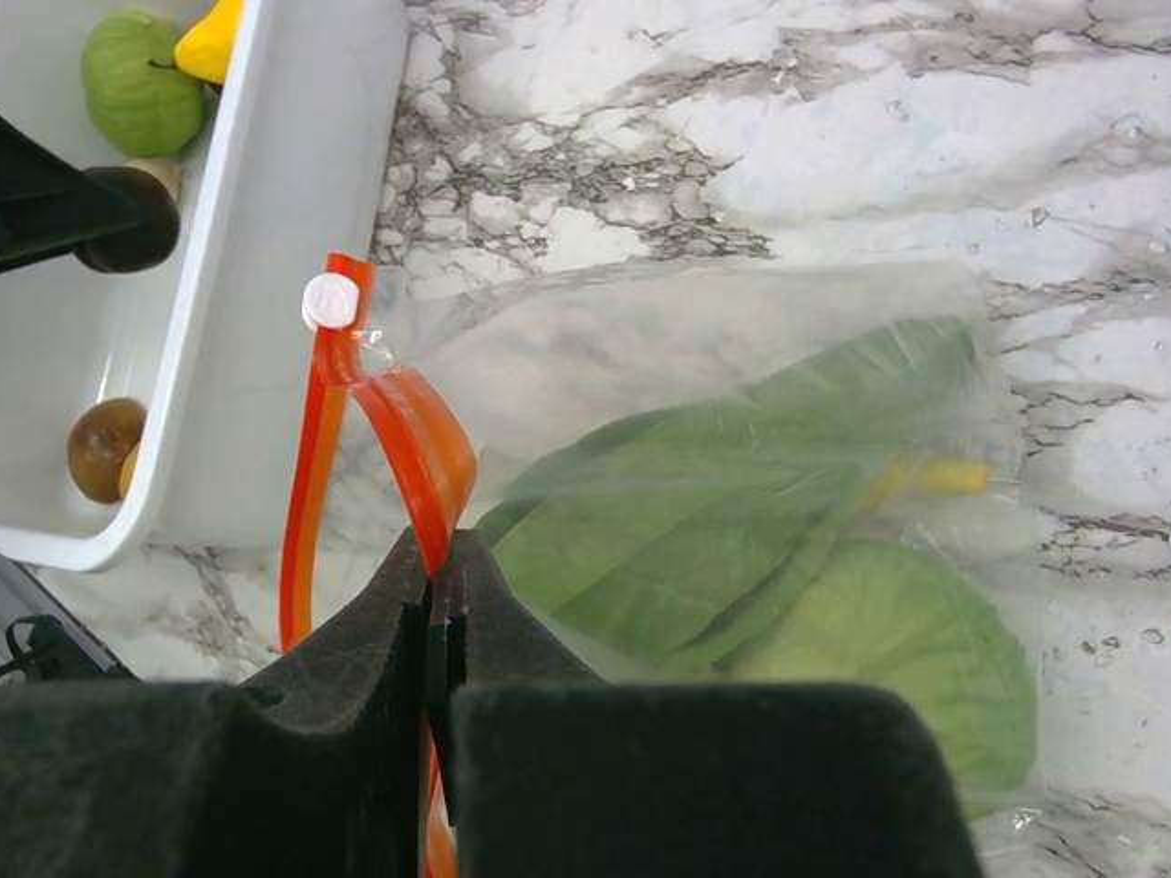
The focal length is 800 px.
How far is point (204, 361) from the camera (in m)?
0.37
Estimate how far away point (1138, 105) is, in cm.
30.9
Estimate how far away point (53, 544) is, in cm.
35.9
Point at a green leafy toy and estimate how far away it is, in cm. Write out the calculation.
Location: (141, 92)
Edge pixels: (88, 109), (176, 69)
Size in pixels = √((176 - 88)² + (109 - 69)²) = 97 px
Real size ≈ 7.3 cm
Depth = focal length · real size / size in pixels = 800 · 7.3 / 97 = 60.2 cm
